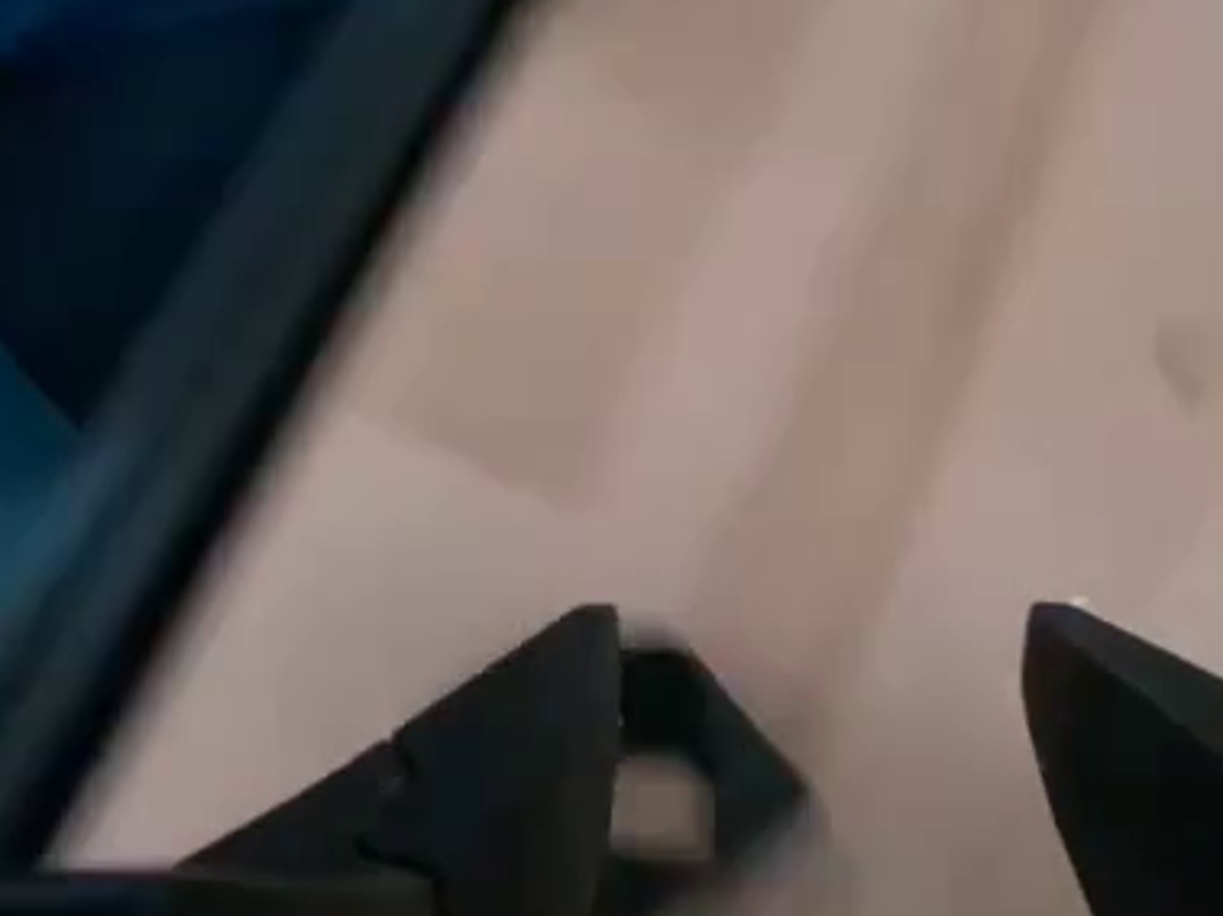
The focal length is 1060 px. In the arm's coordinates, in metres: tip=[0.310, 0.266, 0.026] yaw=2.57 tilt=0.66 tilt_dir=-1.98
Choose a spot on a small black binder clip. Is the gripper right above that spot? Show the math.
Small black binder clip: at (671, 778)
Where the gripper would land: (850, 691)
Gap right in the picture ≈ -0.024 m
Gap up in the picture ≈ -0.012 m
Picture right, in the arm's axes = (cos(yaw), sin(yaw)) = (cos(2.57), sin(2.57)) = (-0.841, 0.541)
Picture up, in the arm's axes = (-sin(yaw), cos(yaw)) = (-0.541, -0.841)
Move = gap right * picture right + gap up * picture up = -0.024 * (-0.841, 0.541) + (-0.012) * (-0.541, -0.841) = (0.027, -0.003) m
Target = tip + move = (0.310, 0.266) + (0.027, -0.003) = (0.337, 0.263) m
Distance to move = sqrt(0.027^2 + (-0.003)^2) = 0.027 m
Lined up (within 0.02 m)? 0.027 >= 0.02, so no
